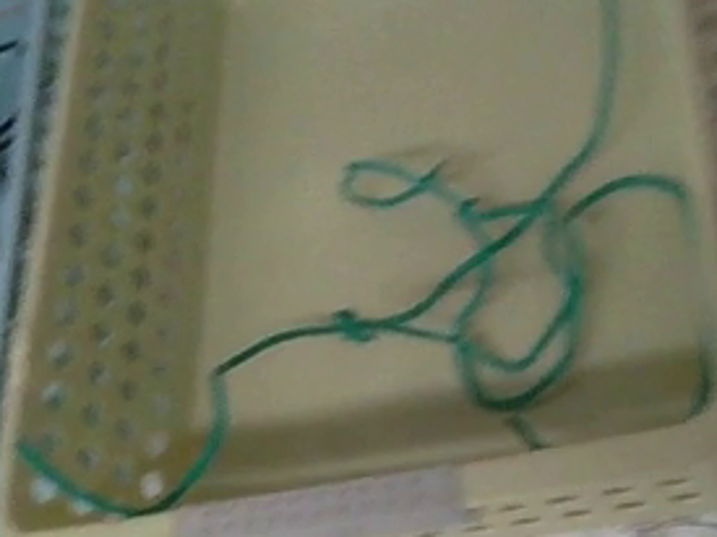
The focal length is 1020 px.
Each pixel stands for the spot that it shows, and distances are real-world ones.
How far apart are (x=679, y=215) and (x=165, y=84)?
0.683 feet

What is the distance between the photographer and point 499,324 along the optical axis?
0.334 m

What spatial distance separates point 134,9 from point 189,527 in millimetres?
232

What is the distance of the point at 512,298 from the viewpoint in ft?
1.107

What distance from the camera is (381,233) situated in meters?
0.375

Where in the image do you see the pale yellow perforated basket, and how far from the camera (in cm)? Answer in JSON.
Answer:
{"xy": [345, 525], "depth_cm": 23.5}

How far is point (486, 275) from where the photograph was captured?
34.6 cm

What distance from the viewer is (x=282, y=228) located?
399mm

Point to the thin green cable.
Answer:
(572, 293)

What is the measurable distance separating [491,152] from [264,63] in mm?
125

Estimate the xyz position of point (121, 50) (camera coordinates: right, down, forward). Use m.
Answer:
(-0.088, -0.080, 0.396)

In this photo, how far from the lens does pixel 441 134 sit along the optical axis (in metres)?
0.385

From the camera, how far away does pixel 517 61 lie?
0.385 meters

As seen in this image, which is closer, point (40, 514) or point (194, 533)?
point (194, 533)

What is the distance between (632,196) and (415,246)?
0.253 feet

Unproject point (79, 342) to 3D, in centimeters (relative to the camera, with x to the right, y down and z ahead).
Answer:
(-9.0, 2.5, 33.3)

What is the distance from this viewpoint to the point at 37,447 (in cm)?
30.5

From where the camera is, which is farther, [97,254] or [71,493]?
[97,254]

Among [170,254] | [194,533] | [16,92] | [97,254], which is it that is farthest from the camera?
[16,92]
